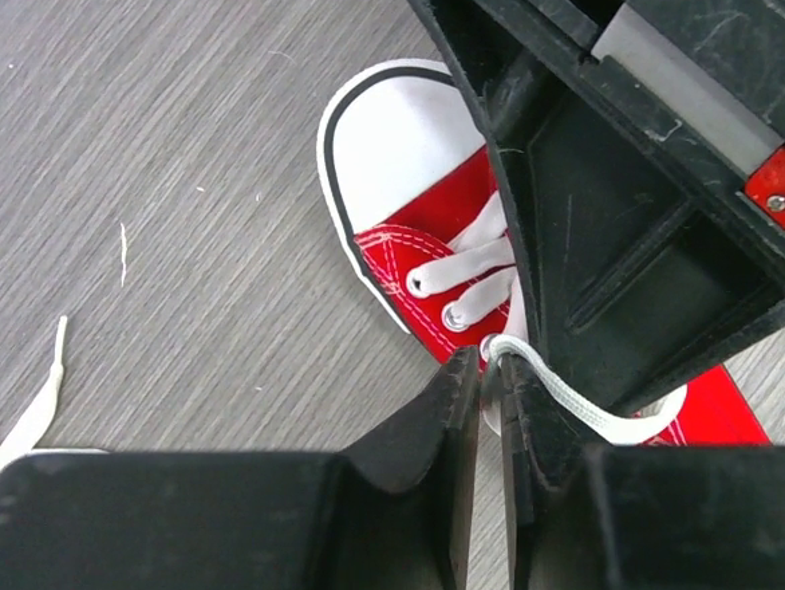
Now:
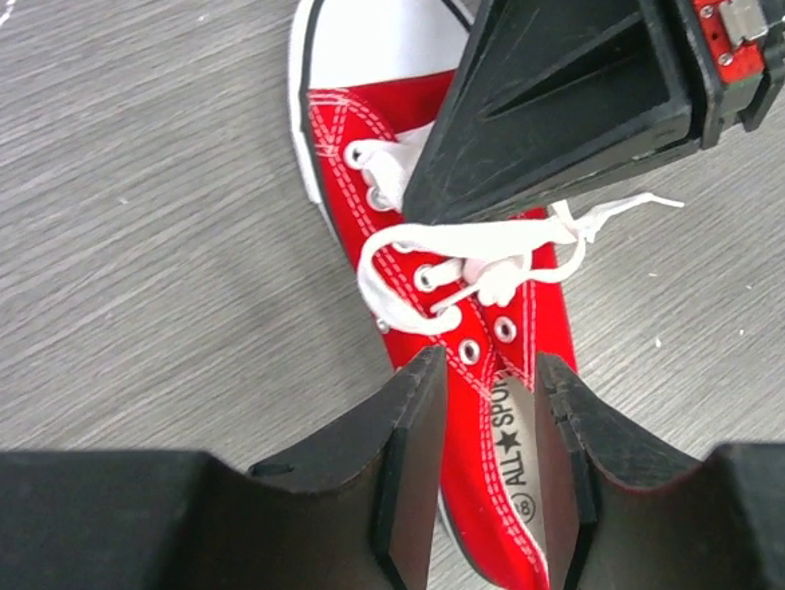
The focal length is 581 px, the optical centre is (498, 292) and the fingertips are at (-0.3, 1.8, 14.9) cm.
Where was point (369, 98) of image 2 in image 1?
[407, 222]
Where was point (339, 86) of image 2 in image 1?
[377, 223]
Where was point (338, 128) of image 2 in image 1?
[391, 263]
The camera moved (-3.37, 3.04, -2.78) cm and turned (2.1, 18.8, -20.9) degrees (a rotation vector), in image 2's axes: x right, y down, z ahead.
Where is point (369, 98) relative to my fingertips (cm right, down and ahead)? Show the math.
Match in image 1: (407, 222)
Lens distortion: small
With the camera's turn undone = (407, 222) rotated by (-2.1, -18.8, 20.9) degrees = (231, 169)
Disparity in x = 231 - 369 = -138 px
Pixels from centre = 231 - 498 = -267 px
Depth = (focal length * move right - pixels from centre * move ahead) / disparity = (581 * (-3.37) - (-267) * (-2.78)) / (-138) = (-1957.97 - 742.26) / (-138) = -2700.23 / (-138) = 19.6 cm
Right of the camera = (x - centre x) * depth / focal length = (369 - 498) * 19.6 / 581 = -4.4 cm
Down from the camera = (y - centre y) * depth / focal length = (98 - 292) * 19.6 / 581 = -6.5 cm
From the fingertips = (right, down, depth) - fingertips = (-4.4, -6.5, 19.6) - (-0.3, 1.8, 14.9) = (-4.1, -8.3, 4.7) cm
Would closing now pinch that exact spot? no
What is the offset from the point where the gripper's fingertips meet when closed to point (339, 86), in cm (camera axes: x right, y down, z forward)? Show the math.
Match in image 1: (377, 223)
Lens distortion: small
With the camera's turn undone = (377, 223) rotated by (-2.1, -18.8, 20.9) degrees = (196, 156)
Disparity in x = 196 - 339 = -143 px
Pixels from centre = 196 - 498 = -302 px
Depth = (focal length * move right - pixels from centre * move ahead) / disparity = (581 * (-3.37) - (-302) * (-2.78)) / (-143) = (-1957.97 - 839.56) / (-143) = -2797.53 / (-143) = 19.6 cm
Right of the camera = (x - centre x) * depth / focal length = (339 - 498) * 19.6 / 581 = -5.4 cm
Down from the camera = (y - centre y) * depth / focal length = (86 - 292) * 19.6 / 581 = -6.9 cm
From the fingertips = (right, down, depth) - fingertips = (-5.4, -6.9, 19.6) - (-0.3, 1.8, 14.9) = (-5.1, -8.7, 4.7) cm
Would closing now pinch that exact spot? no
